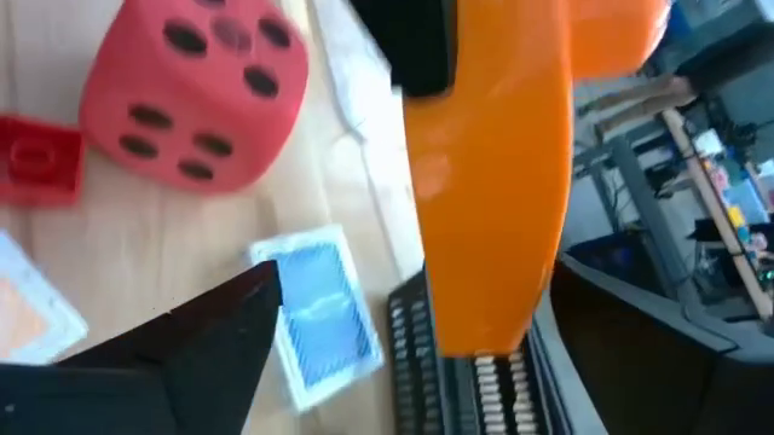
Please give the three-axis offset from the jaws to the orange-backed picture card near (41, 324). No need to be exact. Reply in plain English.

Your fingertips get to the orange-backed picture card near (41, 324) if you move the hand 14 cm to the left, 3 cm down and 3 cm forward.

